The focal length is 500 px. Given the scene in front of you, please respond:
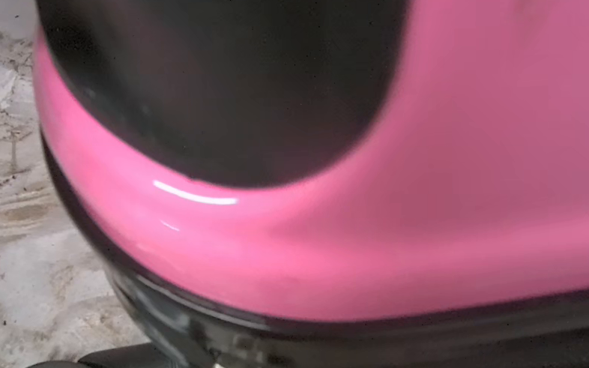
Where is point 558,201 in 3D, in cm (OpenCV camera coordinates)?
(3.1, 0.3, 6.5)

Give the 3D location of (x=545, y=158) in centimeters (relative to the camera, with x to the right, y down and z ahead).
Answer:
(2.7, -0.2, 6.1)

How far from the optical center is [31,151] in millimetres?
279

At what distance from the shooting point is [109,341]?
8.25 inches

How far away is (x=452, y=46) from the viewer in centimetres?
5.4

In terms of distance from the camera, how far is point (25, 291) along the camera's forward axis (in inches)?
8.80

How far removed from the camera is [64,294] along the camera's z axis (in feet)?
0.731

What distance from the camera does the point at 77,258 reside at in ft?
0.773

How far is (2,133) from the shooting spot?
287mm

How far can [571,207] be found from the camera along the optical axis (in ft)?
0.215

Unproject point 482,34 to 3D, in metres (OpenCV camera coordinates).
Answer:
(0.017, -0.013, 0.054)

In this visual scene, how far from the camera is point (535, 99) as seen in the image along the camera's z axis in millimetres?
57
